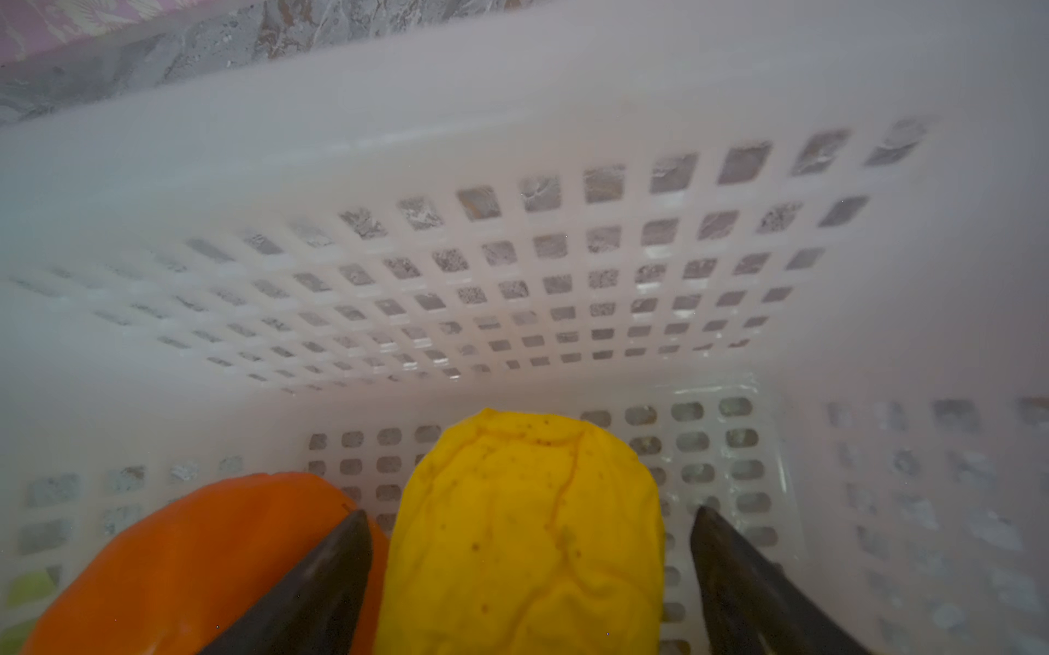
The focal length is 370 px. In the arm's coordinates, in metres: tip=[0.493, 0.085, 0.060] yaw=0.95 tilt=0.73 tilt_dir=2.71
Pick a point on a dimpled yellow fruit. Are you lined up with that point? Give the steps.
Dimpled yellow fruit: pixel (523, 539)
Going straight down, the gripper lands at: (523, 528)
Error right in the picture: about 0.005 m
Error up in the picture: about 0.006 m (measured parallel to the ground, though from here the point appears below the landing spot)
Picture right, in the arm's axes = (cos(yaw), sin(yaw)) = (cos(0.95), sin(0.95)) = (0.582, 0.813)
Picture up, in the arm's axes = (-sin(yaw), cos(yaw)) = (-0.813, 0.582)
Move = error right * picture right + error up * picture up = 0.005 * (0.582, 0.813) + 0.006 * (-0.813, 0.582) = (-0.002, 0.008) m
Target = tip + move = (0.493, 0.085) + (-0.002, 0.008) = (0.491, 0.093) m
Length of the move = sqrt((-0.002)^2 + 0.008^2) = 0.008 m
Lined up (within 0.02 m)? 0.008 < 0.02, so yes
